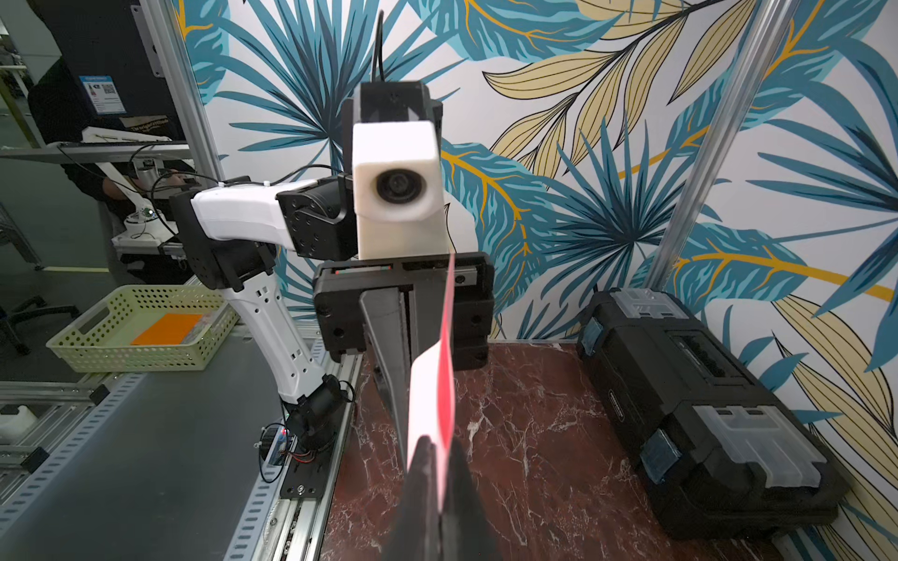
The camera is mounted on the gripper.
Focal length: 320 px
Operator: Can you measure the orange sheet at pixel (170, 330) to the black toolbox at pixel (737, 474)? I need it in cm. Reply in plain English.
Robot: 115.9cm
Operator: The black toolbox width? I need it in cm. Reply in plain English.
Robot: Approximately 24.8cm.
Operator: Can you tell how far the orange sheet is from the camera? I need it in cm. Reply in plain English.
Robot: The camera is 80.7cm from the orange sheet.
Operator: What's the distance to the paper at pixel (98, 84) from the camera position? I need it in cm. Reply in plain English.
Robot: Approximately 62.8cm.
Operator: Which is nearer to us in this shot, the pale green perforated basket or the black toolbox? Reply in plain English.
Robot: The black toolbox is the nearer one.
